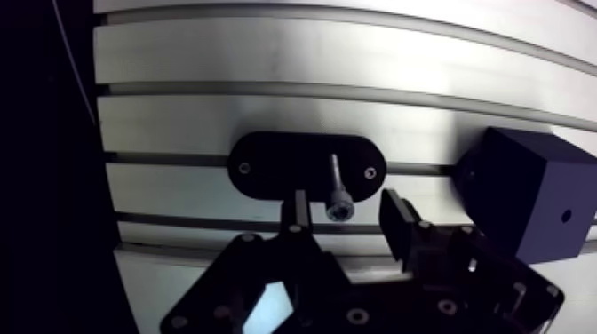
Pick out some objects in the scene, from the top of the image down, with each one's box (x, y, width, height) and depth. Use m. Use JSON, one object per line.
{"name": "black box", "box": [453, 128, 144, 136], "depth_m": 0.164}
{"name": "black oval plate", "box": [227, 131, 159, 71], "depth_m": 0.213}
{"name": "metal bolt", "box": [326, 154, 28, 68], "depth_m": 0.174}
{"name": "metal bolt", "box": [364, 167, 13, 12], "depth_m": 0.219}

